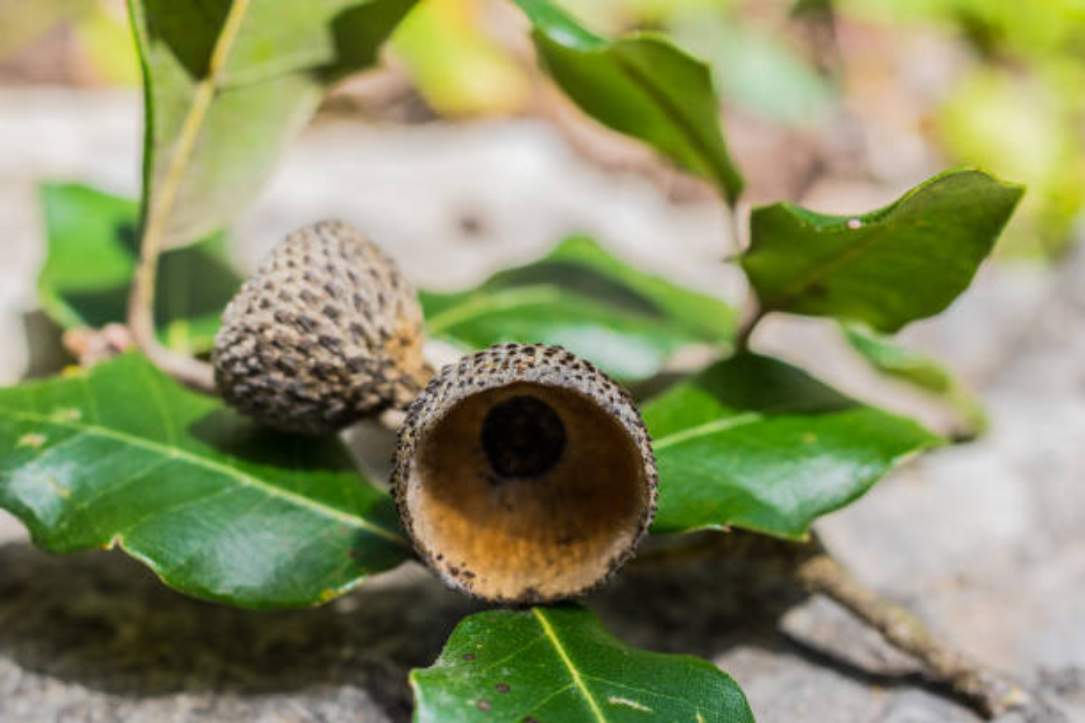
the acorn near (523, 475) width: 0.6 in
